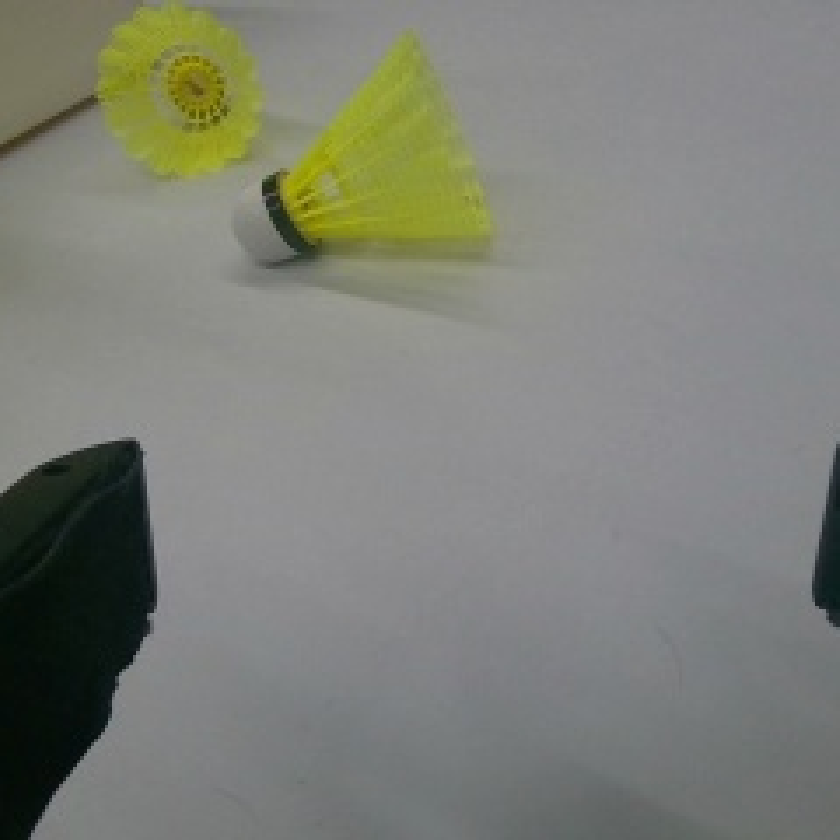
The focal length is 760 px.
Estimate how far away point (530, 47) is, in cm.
36.6
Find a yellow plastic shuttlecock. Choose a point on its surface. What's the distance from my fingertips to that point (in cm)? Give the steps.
Where the fingertips would meet: pixel (478, 463), depth ≈ 11.2 cm
Yellow plastic shuttlecock: pixel (180, 96), depth ≈ 31.1 cm
Forward = object depth - fingertip depth = 31.1 - 11.2 = 19.9 cm
Right of the fingertips ≈ -10.7 cm
Down from the fingertips ≈ -13.9 cm
Total distance = √(forward² + right² + down²) = √(19.9² + (-10.7)² + (-13.9)²) = 26.5 cm
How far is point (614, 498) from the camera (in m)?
0.17
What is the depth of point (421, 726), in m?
0.14
